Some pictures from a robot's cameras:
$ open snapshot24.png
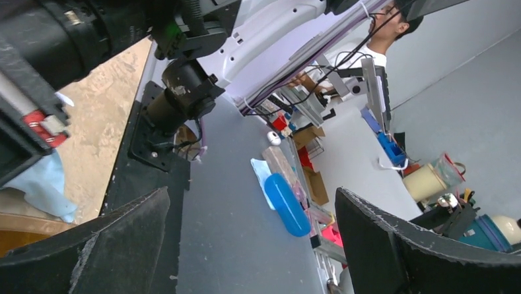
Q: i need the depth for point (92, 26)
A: roughly 17.4cm
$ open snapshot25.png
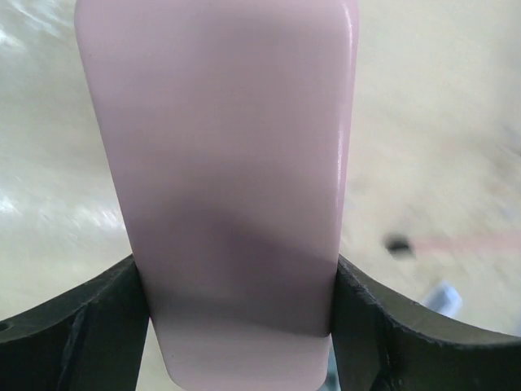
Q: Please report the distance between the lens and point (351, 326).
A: roughly 10.5cm
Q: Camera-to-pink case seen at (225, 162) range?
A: roughly 9.1cm
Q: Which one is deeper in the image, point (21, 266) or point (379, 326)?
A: point (21, 266)
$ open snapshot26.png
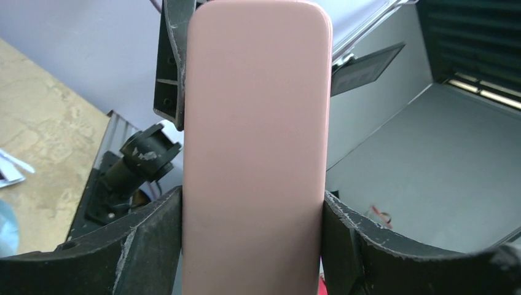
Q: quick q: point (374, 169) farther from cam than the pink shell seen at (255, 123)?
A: yes
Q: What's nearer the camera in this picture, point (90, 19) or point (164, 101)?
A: point (164, 101)
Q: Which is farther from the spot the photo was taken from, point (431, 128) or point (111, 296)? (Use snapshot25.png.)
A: point (431, 128)
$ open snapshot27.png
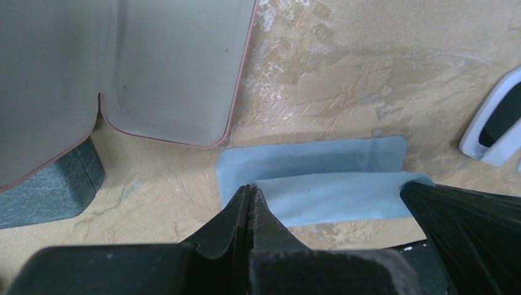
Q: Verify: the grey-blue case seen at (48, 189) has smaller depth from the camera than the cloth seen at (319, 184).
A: yes
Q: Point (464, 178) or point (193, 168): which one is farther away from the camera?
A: point (464, 178)
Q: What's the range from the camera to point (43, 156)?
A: roughly 10.5cm
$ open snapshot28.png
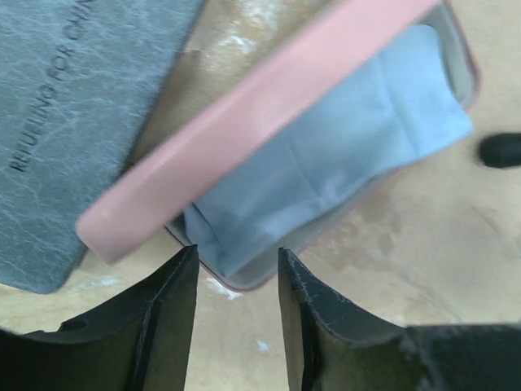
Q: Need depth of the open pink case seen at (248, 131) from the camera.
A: roughly 8.2cm
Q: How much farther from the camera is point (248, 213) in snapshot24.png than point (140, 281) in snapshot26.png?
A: 48.5cm
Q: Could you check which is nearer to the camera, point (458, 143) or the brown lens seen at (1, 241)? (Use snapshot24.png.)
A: the brown lens seen at (1, 241)
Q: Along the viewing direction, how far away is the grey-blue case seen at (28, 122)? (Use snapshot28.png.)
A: roughly 11.4cm
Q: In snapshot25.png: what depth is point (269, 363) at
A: roughly 12.7cm
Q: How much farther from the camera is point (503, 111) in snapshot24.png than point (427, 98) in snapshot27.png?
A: 218.9cm
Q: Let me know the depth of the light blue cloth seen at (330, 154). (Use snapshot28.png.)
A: roughly 17.0cm
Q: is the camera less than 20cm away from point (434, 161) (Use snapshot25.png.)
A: no
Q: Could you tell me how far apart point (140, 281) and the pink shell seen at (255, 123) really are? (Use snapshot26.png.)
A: roughly 7.7cm
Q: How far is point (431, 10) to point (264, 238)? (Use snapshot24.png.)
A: roughly 70.5cm
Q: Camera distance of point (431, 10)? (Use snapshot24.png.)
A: roughly 71.6cm
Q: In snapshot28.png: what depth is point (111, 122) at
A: roughly 12.0cm
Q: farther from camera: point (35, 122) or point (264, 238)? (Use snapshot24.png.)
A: point (264, 238)
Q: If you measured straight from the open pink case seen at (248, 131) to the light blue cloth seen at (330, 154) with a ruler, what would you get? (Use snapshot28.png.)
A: roughly 9.5cm
